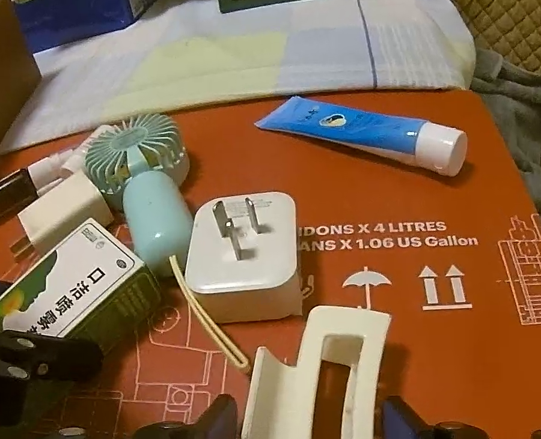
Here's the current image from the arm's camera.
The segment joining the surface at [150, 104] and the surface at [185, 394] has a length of 257 mm.
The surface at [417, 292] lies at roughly 202 mm from the camera.
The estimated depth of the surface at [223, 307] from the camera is 195 mm.
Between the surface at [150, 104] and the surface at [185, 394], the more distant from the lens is the surface at [150, 104].
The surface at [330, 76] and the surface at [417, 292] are 212 mm apart.
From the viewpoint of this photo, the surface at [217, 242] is 205 mm away.
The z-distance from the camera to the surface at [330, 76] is 349 mm.
